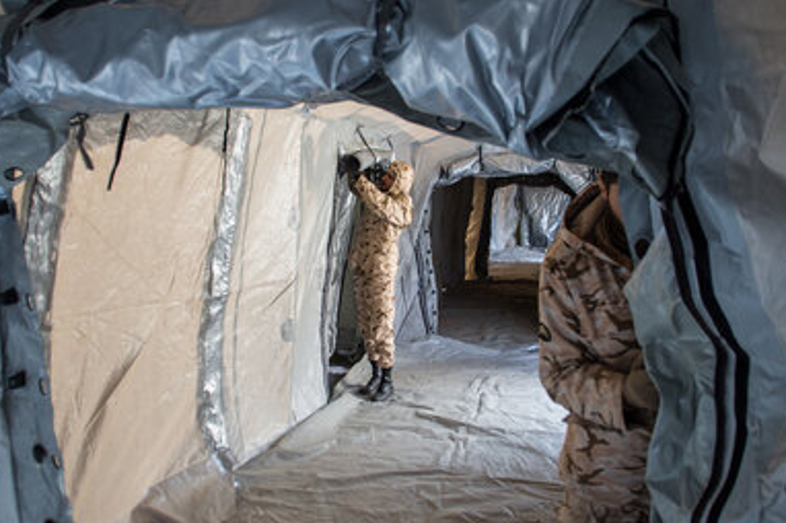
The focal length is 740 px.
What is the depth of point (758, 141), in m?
1.559
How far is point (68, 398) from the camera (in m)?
2.936
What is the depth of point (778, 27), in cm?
155.0
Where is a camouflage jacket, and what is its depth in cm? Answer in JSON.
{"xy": [589, 316], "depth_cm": 240.4}
